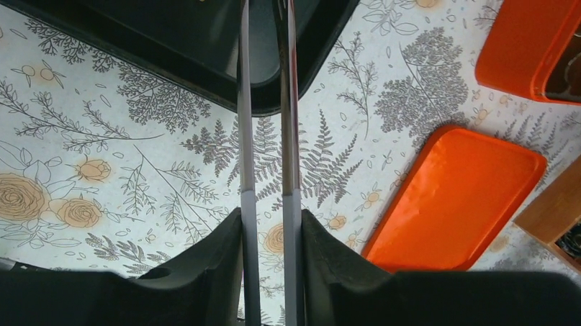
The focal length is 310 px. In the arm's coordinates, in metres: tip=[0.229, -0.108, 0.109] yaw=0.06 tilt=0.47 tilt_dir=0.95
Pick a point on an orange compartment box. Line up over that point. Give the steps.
Orange compartment box: pixel (530, 50)
Going straight down, the gripper lands at: (272, 215)
Error right in the picture ≈ 0.217 m
Error up in the picture ≈ 0.061 m
Picture right, in the arm's axes = (cos(yaw), sin(yaw)) = (cos(0.06), sin(0.06)) = (0.998, 0.060)
Picture up, in the arm's axes = (-sin(yaw), cos(yaw)) = (-0.060, 0.998)
Move = error right · picture right + error up · picture up = 0.217 · (0.998, 0.060) + 0.061 · (-0.060, 0.998) = (0.213, 0.074) m
New position = tip + move = (0.229, -0.108) + (0.213, 0.074) = (0.442, -0.034) m
Length of the move = √(0.213² + 0.074²) = 0.225 m
Lined up before the move (within 0.02 m)? 0.225 ≥ 0.02, so no
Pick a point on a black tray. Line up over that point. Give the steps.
Black tray: pixel (173, 36)
Going straight down, the gripper lands at: (272, 215)
Error right in the picture ≈ -0.034 m
Error up in the picture ≈ 0.071 m
Picture right, in the arm's axes = (cos(yaw), sin(yaw)) = (cos(0.06), sin(0.06)) = (0.998, 0.060)
Picture up, in the arm's axes = (-sin(yaw), cos(yaw)) = (-0.060, 0.998)
Move = error right · picture right + error up · picture up = -0.034 · (0.998, 0.060) + 0.071 · (-0.060, 0.998) = (-0.038, 0.069) m
New position = tip + move = (0.229, -0.108) + (-0.038, 0.069) = (0.191, -0.039) m
Length of the move = √((-0.038)² + 0.069²) = 0.079 m
Lined up before the move (within 0.02 m)? 0.079 ≥ 0.02, so no
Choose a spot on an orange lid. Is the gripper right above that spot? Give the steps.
Orange lid: pixel (476, 174)
Going straight down, the gripper lands at: (272, 215)
Error right in the picture ≈ 0.261 m
Error up in the picture ≈ -0.072 m, after correcting for the viewing angle (in raw pixels, the point is above the landing spot)
Picture right, in the arm's axes = (cos(yaw), sin(yaw)) = (cos(0.06), sin(0.06)) = (0.998, 0.060)
Picture up, in the arm's axes = (-sin(yaw), cos(yaw)) = (-0.060, 0.998)
Move = error right · picture right + error up · picture up = 0.261 · (0.998, 0.060) + (-0.072) · (-0.060, 0.998) = (0.265, -0.056) m
New position = tip + move = (0.229, -0.108) + (0.265, -0.056) = (0.494, -0.164) m
Length of the move = √(0.265² + (-0.056)²) = 0.271 m
Lined up (within 0.02 m)? 0.271 ≥ 0.02, so no
